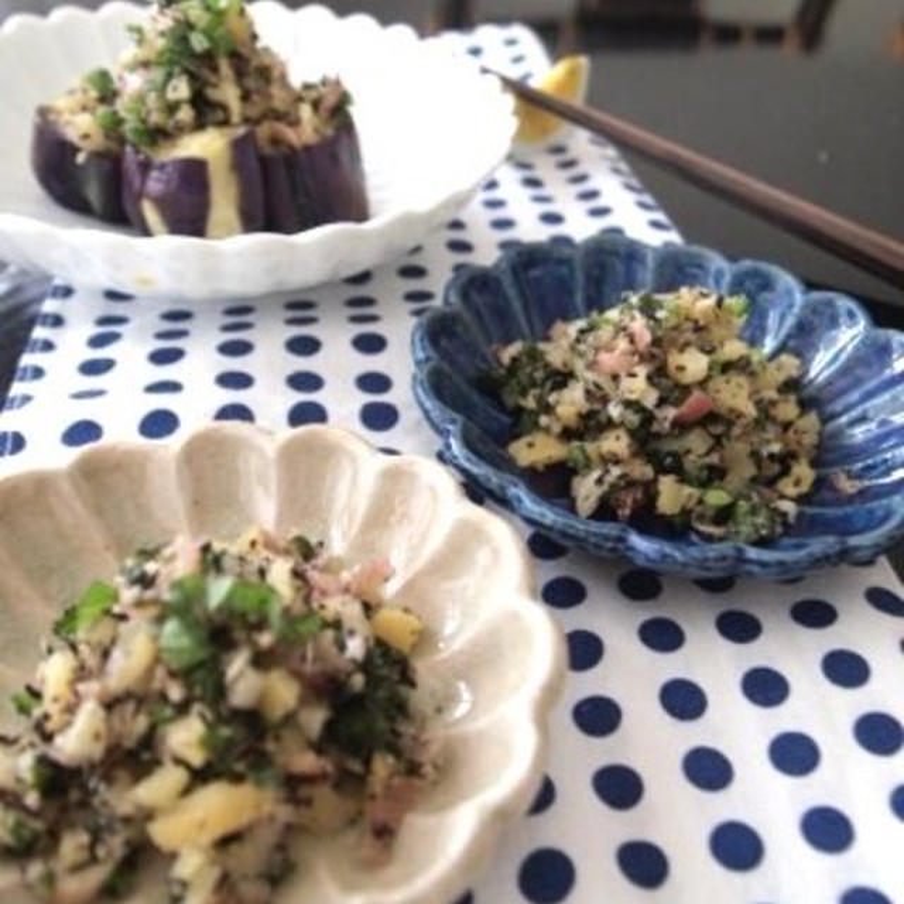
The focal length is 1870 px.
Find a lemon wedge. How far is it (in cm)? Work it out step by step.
Location: (557, 86)
Edges: (521, 146), (585, 57)
Size in the image = √((585 - 521)² + (146 - 57)²) = 110 px
Actual size ≈ 4.1 cm
Distance from the camera = focal length × actual size / size in the image = 1870 × 4.1 / 110 = 69.7 cm
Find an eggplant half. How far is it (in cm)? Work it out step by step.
Location: (197, 185)
Edges: (123, 191), (262, 180)
Size in the image = √((262 - 123)² + (191 - 180)²) = 139 px
Actual size ≈ 4.3 cm
Distance from the camera = focal length × actual size / size in the image = 1870 × 4.3 / 139 = 57.8 cm
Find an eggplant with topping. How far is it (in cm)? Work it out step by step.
Location: (81, 150)
Edges: (75, 88), (86, 212)
Size in the image = √((86 - 75)² + (212 - 88)²) = 124 px
Actual size ≈ 4.0 cm
Distance from the camera = focal length × actual size / size in the image = 1870 × 4.0 / 124 = 60.3 cm
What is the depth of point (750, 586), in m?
0.50
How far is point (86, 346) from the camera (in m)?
0.57
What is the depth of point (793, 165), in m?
0.72
